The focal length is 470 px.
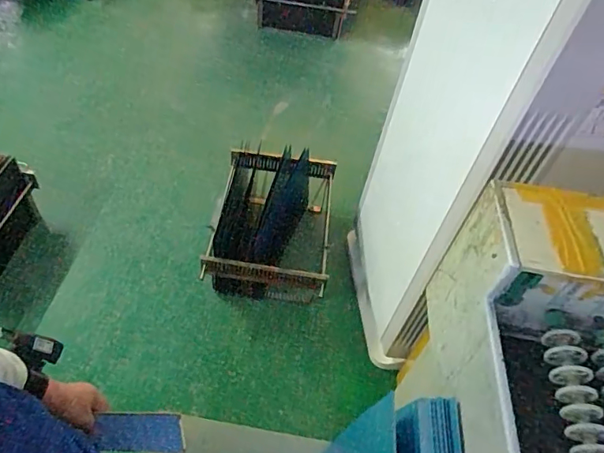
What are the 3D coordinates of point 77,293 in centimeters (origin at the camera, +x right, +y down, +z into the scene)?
(-85.5, 25.4, 174.7)

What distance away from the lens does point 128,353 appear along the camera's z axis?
1.595m

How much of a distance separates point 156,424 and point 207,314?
37.12 inches

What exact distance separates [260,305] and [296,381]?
31.6 cm

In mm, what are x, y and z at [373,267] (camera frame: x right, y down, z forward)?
(289, 165, 1941)

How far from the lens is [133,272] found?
1858mm

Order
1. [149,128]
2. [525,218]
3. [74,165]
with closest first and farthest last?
[525,218] → [74,165] → [149,128]

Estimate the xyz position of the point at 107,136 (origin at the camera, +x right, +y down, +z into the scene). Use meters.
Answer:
(-1.103, -0.509, 2.615)

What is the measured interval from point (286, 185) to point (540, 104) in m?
1.234

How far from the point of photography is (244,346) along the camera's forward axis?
5.489ft

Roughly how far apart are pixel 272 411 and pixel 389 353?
1.456 ft

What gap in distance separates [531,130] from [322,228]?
121.0 cm

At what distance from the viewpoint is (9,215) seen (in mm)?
1765

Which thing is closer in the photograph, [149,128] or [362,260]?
[362,260]

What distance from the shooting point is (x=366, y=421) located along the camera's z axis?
947mm

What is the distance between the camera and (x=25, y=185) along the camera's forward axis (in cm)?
178.4

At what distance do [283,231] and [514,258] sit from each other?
59.50 inches

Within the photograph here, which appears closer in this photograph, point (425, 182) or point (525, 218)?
point (525, 218)

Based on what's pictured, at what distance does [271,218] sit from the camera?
2047mm

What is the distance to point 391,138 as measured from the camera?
1950 mm

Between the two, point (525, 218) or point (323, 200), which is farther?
point (323, 200)

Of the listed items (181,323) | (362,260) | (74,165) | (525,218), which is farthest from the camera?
(74,165)

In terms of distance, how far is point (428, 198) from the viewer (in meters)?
1.844
